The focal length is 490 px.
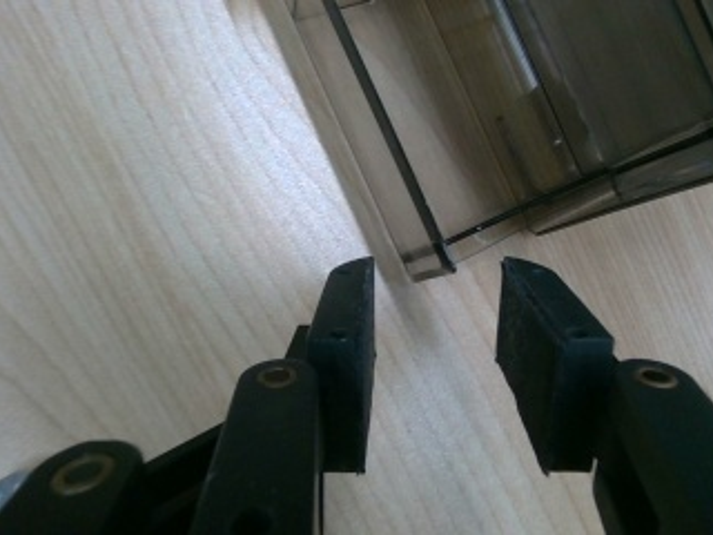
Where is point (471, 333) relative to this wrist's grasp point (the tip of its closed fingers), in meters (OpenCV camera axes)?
(0.015, 0.013, 0.028)

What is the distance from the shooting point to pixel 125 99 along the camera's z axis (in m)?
0.129

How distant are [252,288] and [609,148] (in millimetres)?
93

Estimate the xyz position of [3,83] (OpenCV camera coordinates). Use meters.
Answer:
(-0.085, -0.044, 0.124)

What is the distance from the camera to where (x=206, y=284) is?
0.128 m

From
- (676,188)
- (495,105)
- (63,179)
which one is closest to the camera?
(676,188)

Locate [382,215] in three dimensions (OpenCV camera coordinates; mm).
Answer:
(8, -15, 137)

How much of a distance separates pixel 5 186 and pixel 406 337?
106 mm

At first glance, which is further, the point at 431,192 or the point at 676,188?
the point at 431,192

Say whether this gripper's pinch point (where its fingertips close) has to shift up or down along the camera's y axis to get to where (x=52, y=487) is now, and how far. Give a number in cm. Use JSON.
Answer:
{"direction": "down", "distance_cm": 1.7}

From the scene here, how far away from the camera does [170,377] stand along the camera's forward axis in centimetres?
12.4

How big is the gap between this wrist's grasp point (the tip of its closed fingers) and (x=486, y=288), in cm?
3.6

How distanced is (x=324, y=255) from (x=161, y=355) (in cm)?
4.8

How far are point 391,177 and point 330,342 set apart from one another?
7.8 centimetres

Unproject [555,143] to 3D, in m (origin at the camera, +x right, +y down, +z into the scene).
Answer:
(0.051, -0.031, 0.119)

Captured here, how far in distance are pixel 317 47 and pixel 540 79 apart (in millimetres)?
63

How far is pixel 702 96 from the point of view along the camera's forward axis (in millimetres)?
79

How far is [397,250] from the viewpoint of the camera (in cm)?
13.7

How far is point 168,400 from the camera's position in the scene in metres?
0.123

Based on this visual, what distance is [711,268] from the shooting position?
0.157 m

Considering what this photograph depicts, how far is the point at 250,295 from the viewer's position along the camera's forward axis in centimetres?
12.9

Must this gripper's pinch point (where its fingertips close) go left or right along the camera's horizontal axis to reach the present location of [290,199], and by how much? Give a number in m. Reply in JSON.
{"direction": "left", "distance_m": 0.036}

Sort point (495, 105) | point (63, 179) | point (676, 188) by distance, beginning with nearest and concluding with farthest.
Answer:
point (676, 188) → point (63, 179) → point (495, 105)

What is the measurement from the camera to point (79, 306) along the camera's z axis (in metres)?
0.122

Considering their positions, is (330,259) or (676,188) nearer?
(676,188)

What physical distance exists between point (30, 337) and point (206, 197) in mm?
52

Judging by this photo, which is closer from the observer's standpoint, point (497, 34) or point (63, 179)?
point (63, 179)
